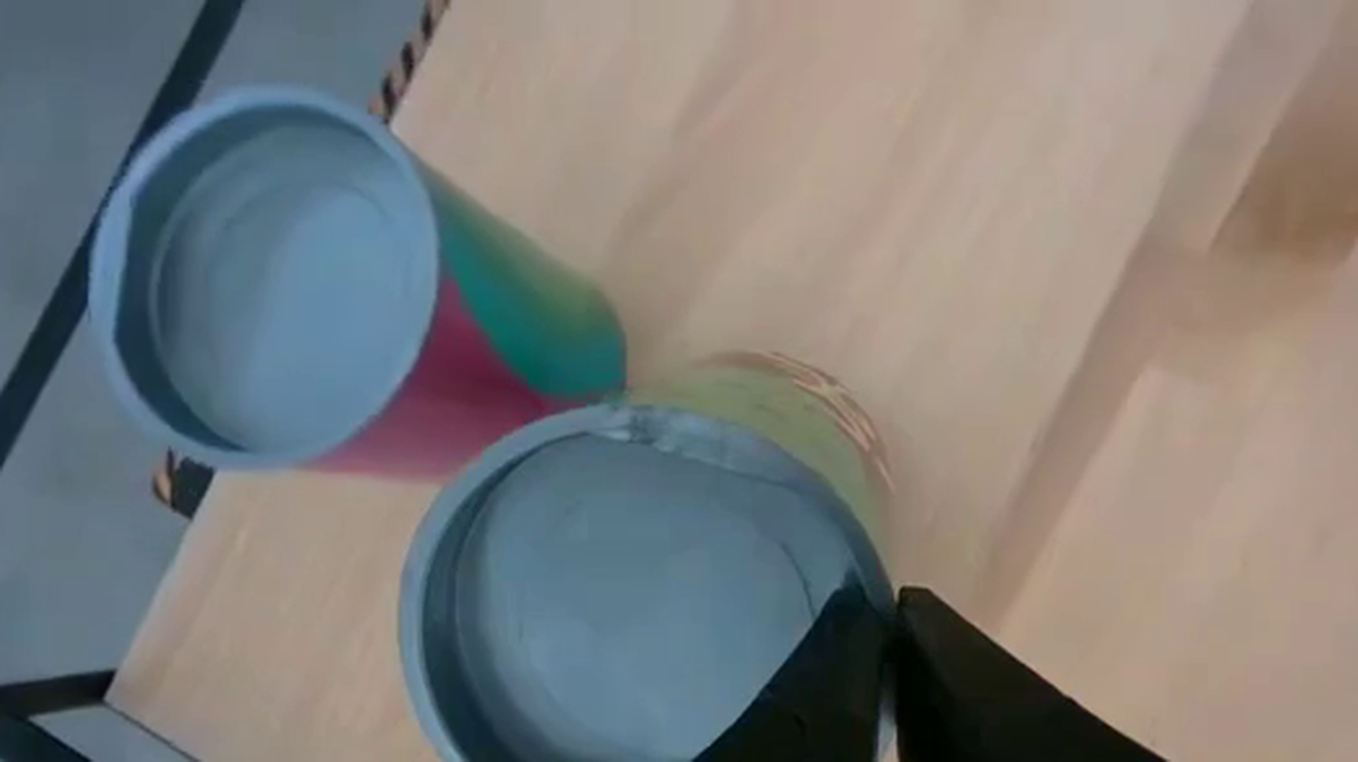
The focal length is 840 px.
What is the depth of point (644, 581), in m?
0.119
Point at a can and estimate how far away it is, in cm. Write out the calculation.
Position in the image: (340, 327)
Edges: (229, 468), (445, 183)
Apparent span = sqrt((445 - 229)**2 + (468 - 183)**2) = 358 px
Physical span ~ 5.7 cm
Depth = focal length * physical span / apparent span = 840 * 5.7 / 358 = 13.4 cm
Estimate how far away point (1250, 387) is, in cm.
33.0
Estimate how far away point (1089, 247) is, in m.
0.201
